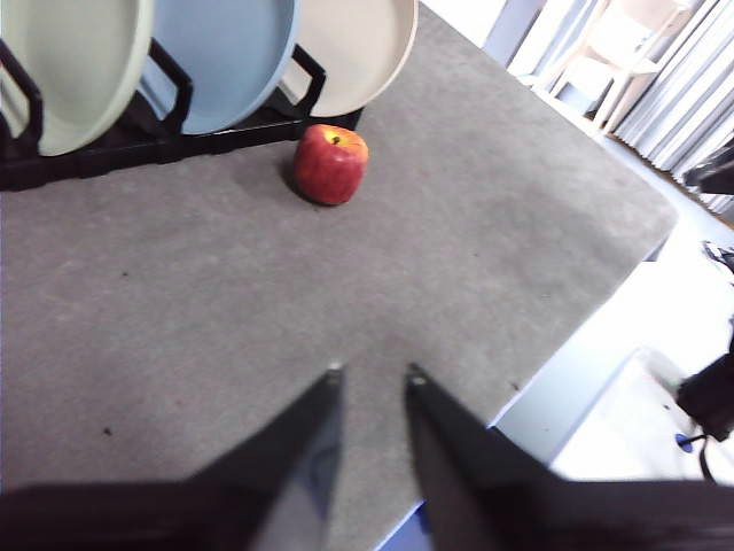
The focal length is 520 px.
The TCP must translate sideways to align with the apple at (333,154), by 3.9 cm to the left.
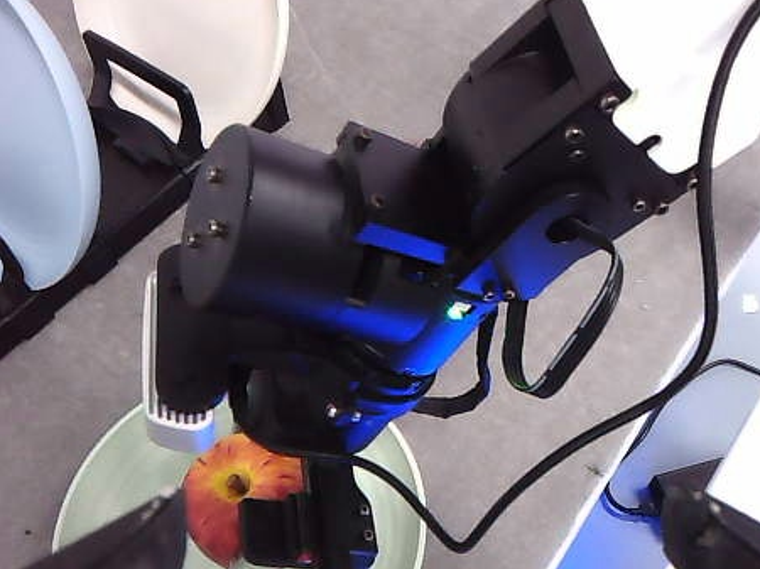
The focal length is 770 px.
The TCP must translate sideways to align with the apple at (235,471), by 9.7 cm to the left.
